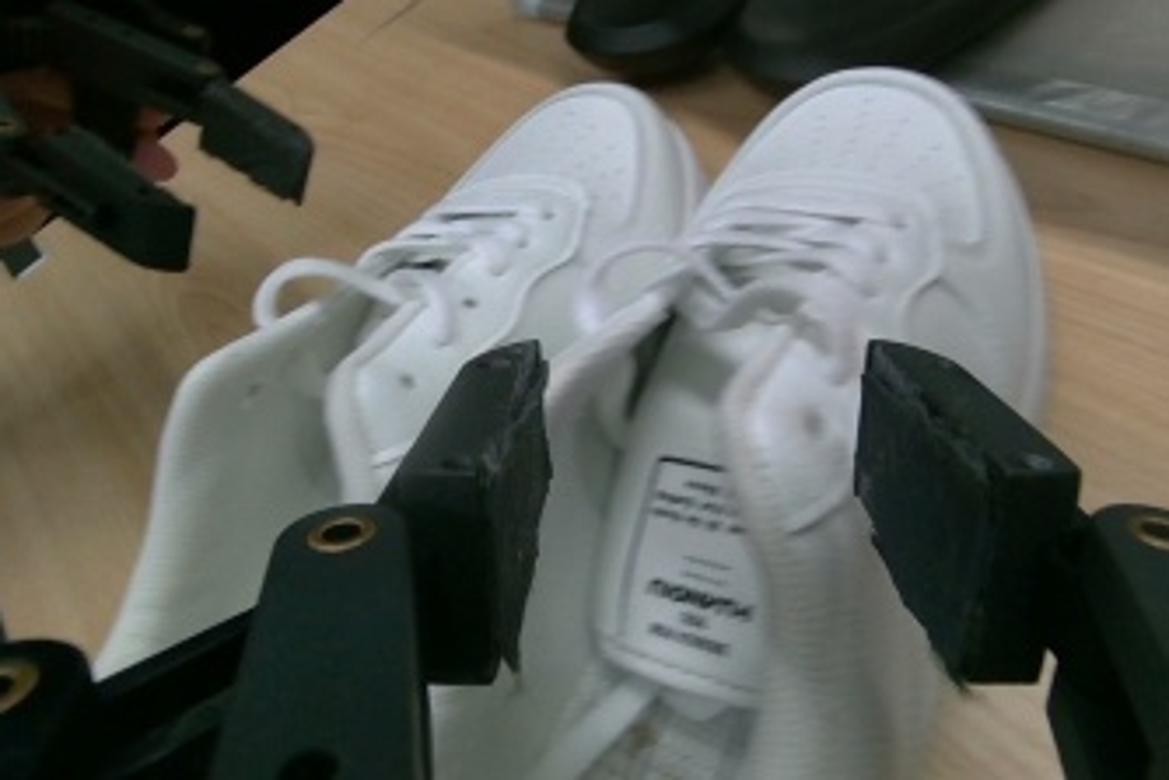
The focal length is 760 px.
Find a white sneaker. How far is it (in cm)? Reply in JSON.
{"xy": [302, 407], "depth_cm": 18.9}
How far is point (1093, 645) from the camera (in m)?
0.066
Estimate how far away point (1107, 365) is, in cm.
21.4
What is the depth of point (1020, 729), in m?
0.171
